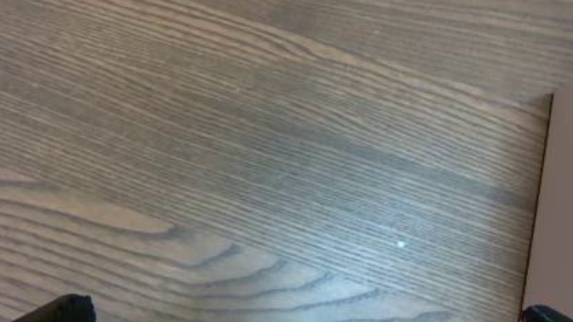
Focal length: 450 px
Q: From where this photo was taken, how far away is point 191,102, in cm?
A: 30.9
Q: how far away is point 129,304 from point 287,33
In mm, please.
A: 213
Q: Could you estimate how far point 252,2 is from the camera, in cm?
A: 33.8
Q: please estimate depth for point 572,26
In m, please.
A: 0.351
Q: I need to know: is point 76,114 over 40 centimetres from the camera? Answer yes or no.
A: No.
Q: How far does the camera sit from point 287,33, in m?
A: 0.331
